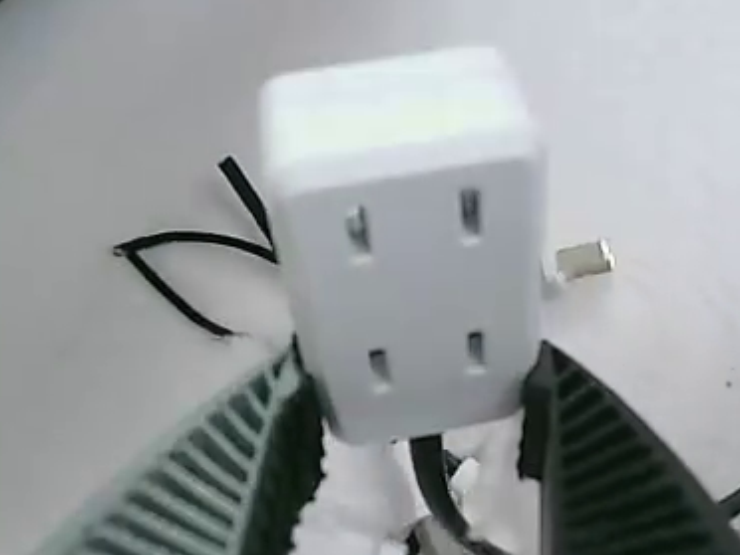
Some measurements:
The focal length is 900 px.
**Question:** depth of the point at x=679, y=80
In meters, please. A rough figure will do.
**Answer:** Its depth is about 0.25 meters.

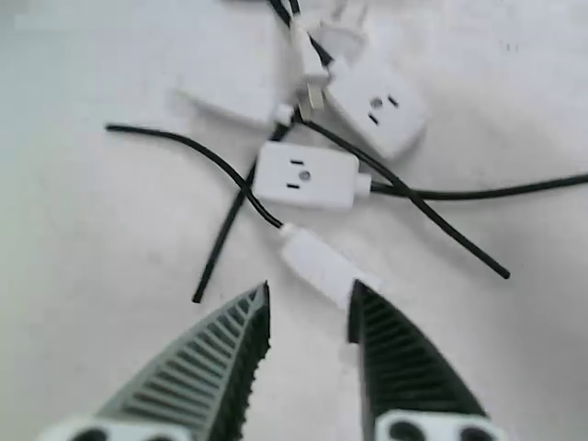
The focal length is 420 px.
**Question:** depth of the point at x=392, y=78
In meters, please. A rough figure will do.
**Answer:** Its depth is about 0.18 meters.

